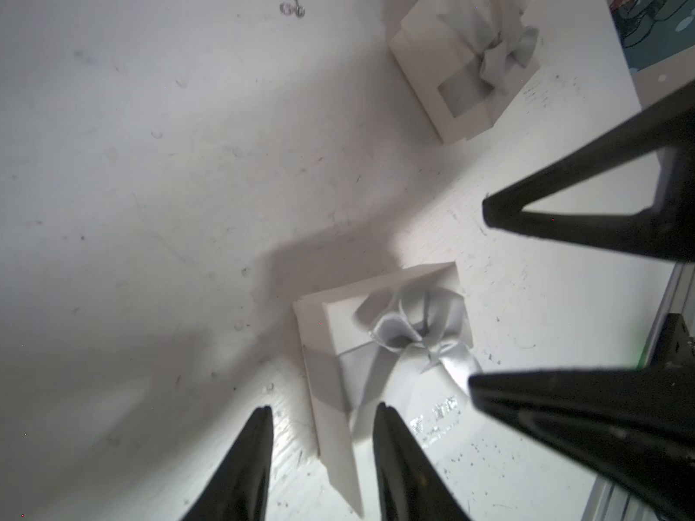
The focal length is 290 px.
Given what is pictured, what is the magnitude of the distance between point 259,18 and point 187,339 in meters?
0.141

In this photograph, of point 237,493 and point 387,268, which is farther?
point 387,268

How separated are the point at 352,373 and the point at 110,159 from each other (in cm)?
11.4

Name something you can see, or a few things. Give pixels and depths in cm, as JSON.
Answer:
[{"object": "box", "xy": [382, 343], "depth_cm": 11.2}]

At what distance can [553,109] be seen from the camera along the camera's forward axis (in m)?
0.286

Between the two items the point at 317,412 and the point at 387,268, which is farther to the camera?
the point at 387,268

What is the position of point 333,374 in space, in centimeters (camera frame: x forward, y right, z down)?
(10.8, -0.6, 3.9)

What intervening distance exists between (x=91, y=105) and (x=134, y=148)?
0.019 metres

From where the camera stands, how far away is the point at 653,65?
44.7 centimetres

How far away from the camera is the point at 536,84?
273 mm

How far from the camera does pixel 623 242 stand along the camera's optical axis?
0.443 ft

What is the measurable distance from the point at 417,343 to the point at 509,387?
4.3 cm

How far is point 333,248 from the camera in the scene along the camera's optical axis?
146 millimetres

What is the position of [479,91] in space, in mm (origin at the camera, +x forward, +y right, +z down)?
(166, 71, -87)

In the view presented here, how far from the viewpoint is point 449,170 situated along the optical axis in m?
0.198

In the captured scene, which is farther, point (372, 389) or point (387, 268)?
point (387, 268)

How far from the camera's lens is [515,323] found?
224mm

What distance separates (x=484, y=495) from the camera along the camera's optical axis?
19.4cm
